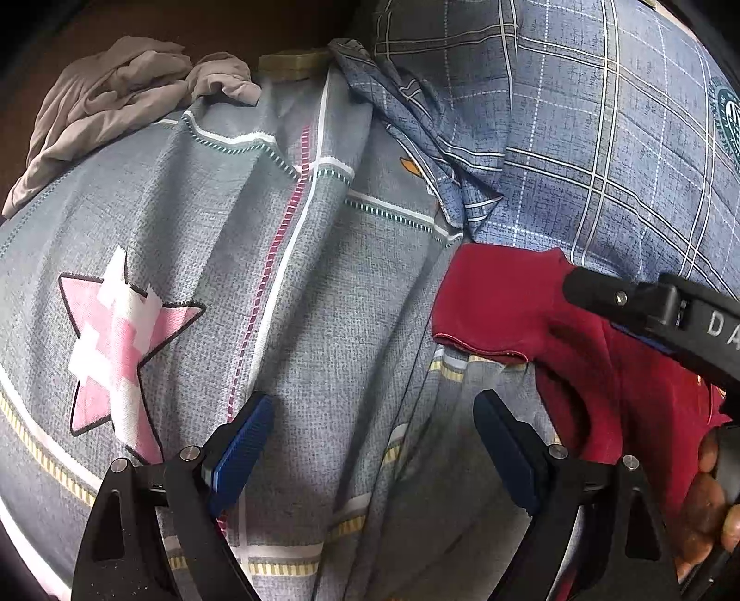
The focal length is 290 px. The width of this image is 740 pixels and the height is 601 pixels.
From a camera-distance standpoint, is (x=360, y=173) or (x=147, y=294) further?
(x=360, y=173)

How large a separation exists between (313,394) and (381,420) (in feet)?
0.135

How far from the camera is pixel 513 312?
18.8 centimetres

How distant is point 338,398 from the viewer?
141mm

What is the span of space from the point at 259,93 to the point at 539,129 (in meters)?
0.271

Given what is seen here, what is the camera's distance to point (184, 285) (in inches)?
4.40

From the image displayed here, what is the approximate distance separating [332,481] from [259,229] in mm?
133

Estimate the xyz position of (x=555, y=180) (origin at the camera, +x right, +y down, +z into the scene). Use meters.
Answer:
(0.189, -0.137, 0.233)

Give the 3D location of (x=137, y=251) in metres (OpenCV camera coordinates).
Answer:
(-0.103, -0.027, 0.095)

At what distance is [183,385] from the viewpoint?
0.102 metres

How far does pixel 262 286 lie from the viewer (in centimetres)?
13.4

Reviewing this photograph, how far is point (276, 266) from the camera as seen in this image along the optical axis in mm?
139

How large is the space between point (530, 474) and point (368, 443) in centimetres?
9.3

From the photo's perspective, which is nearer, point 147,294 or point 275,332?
point 147,294

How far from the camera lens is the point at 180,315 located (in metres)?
0.108

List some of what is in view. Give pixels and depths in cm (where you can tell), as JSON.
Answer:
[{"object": "blue plaid pillow", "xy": [601, 139]}, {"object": "bed", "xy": [324, 324], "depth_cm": 15.2}, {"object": "crumpled beige-grey garment", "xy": [116, 107]}, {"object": "pink star", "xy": [116, 352]}]

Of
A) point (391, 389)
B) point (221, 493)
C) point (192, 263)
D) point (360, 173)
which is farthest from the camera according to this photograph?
point (360, 173)

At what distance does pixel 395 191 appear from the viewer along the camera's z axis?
0.215 meters
